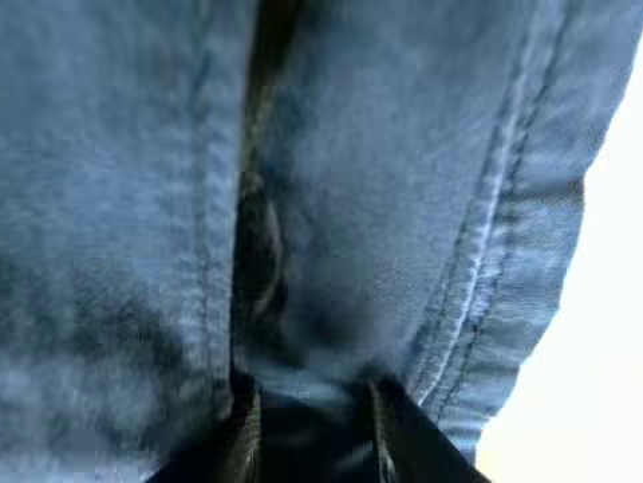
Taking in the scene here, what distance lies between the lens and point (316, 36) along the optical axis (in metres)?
0.063

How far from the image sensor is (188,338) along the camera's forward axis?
8.7cm

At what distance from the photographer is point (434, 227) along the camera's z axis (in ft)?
0.256

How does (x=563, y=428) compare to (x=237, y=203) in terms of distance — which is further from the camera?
(x=563, y=428)

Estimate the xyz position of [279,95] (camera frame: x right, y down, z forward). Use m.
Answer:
(-0.007, -0.023, 0.070)

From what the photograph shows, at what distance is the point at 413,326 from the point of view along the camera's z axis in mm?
87

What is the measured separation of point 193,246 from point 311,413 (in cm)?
4.7

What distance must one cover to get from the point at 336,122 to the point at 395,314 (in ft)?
0.128

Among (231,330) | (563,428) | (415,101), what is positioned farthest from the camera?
(563,428)

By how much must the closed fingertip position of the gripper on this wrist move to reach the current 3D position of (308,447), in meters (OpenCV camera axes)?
(-0.004, 0.013, 0.004)

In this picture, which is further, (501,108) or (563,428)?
(563,428)

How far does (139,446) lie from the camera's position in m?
0.093

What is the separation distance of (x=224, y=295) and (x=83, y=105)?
39 millimetres

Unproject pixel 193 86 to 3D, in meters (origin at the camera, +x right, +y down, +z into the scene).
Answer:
(-0.019, -0.024, 0.066)

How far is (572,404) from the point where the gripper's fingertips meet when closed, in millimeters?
65

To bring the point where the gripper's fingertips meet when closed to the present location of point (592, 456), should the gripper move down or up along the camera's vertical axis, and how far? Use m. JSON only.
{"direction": "down", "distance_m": 0.026}

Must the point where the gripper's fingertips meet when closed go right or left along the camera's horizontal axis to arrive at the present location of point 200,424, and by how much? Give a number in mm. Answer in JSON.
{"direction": "left", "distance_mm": 27}

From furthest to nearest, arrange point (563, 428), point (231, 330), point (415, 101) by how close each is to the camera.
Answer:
point (563, 428) → point (231, 330) → point (415, 101)

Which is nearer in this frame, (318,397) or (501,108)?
(501,108)

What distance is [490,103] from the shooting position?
69 millimetres

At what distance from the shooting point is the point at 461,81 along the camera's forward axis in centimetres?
6.7

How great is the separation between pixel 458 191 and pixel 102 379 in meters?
0.080

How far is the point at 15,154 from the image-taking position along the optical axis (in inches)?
2.70

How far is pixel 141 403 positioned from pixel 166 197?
0.046 m

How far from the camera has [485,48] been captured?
0.064 metres

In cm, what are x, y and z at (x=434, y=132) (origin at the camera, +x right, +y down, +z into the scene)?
(1.9, -1.8, 7.1)
